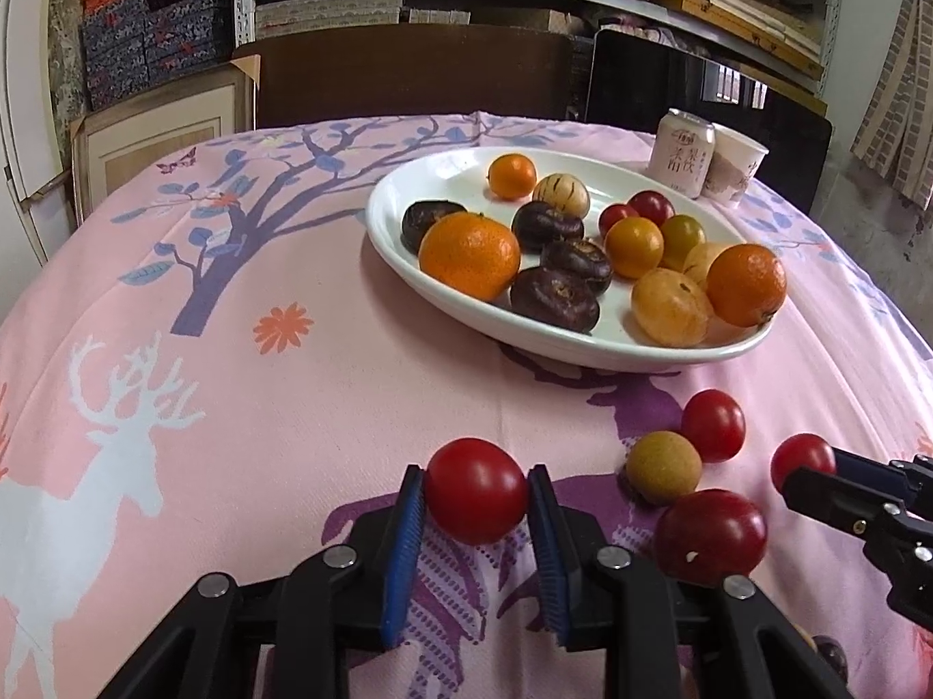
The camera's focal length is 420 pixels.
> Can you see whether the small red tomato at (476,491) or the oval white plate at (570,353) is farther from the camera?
The oval white plate
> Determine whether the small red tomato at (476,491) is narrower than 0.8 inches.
No
